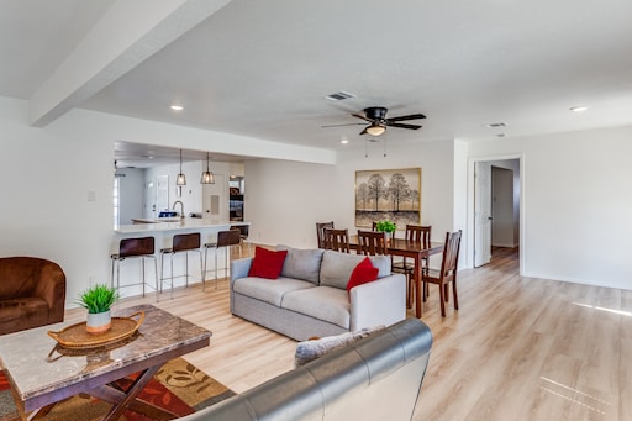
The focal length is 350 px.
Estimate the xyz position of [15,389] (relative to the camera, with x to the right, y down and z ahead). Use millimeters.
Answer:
(-1391, 826, 1702)

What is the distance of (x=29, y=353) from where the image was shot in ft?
6.46

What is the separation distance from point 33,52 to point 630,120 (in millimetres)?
6660

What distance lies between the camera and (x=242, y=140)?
6.09 m

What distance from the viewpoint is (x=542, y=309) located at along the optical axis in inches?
169

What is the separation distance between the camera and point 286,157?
7035 mm

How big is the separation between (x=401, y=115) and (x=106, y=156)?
3834mm

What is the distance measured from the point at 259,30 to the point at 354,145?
203 inches

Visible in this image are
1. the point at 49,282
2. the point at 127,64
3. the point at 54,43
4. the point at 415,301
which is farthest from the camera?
the point at 415,301

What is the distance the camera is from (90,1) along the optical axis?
1.92m

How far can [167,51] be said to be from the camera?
2546 millimetres

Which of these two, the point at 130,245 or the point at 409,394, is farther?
the point at 130,245

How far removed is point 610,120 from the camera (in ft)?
15.1

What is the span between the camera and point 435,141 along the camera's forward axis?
651 centimetres

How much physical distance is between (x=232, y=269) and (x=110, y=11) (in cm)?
274

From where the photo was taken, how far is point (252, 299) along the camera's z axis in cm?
379

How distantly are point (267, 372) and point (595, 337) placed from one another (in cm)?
317

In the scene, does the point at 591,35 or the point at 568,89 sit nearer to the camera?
the point at 591,35

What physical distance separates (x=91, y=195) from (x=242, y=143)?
2448 millimetres

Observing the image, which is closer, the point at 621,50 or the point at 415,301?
the point at 621,50

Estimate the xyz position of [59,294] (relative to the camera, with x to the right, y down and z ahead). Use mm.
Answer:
(-2217, 721, 3138)

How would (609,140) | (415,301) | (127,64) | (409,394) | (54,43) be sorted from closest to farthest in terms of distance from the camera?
(409,394) → (127,64) → (54,43) → (415,301) → (609,140)

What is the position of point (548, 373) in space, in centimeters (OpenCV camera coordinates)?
(182, 127, 276)
